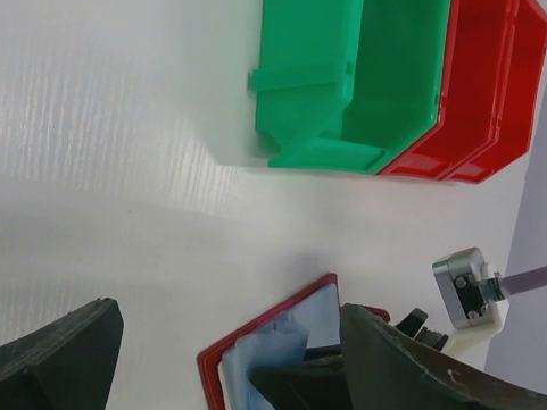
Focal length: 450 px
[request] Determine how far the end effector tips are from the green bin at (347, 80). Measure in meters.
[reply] 0.164 metres
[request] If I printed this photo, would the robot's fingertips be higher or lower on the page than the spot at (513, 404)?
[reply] higher
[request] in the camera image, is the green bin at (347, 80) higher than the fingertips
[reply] yes
